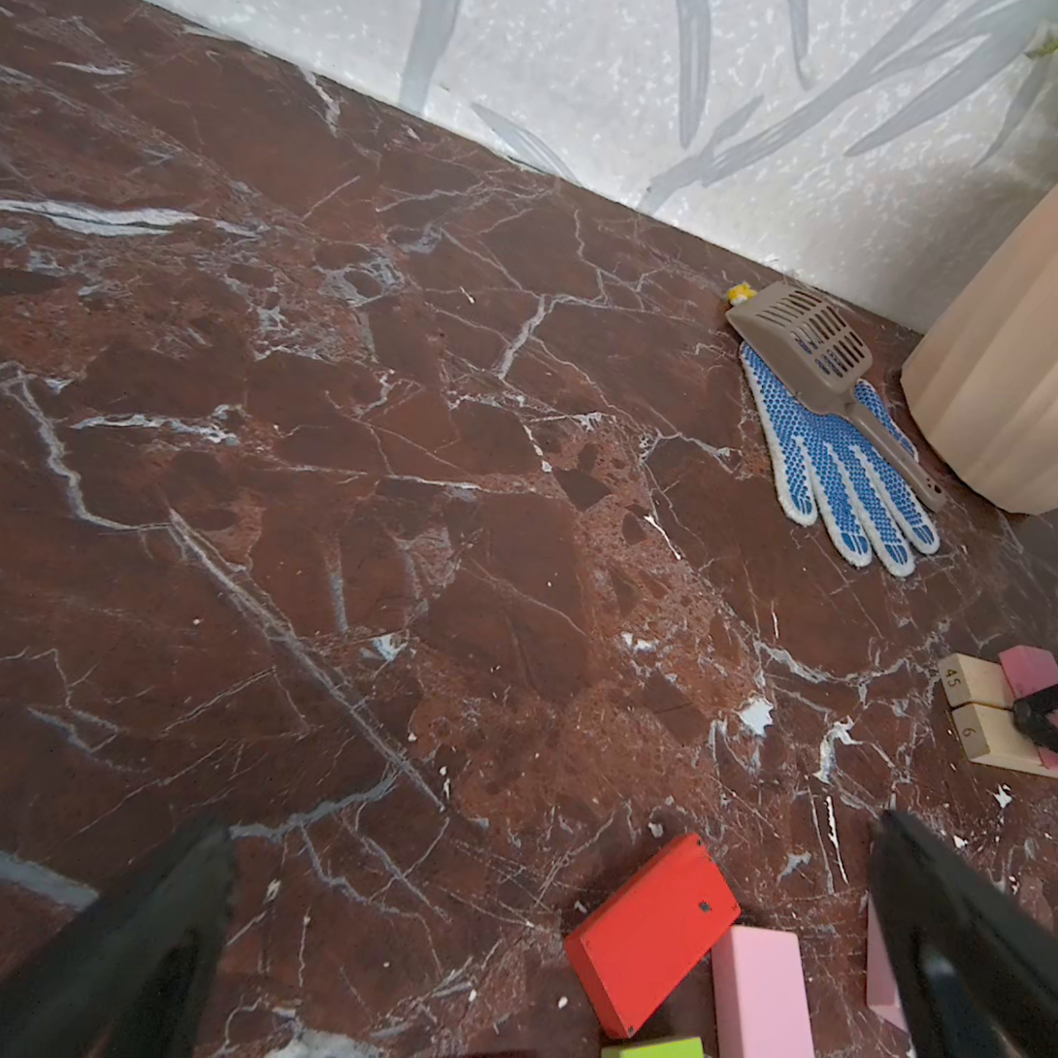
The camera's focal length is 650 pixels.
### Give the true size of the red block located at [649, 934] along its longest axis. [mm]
It's about 61 millimetres long.

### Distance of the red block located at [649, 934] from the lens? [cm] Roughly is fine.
That's 22 centimetres.

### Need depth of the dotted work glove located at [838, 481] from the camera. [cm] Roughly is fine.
That's 42 centimetres.

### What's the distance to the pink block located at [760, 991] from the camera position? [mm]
224 millimetres.

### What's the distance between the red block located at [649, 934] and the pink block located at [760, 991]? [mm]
~45 millimetres

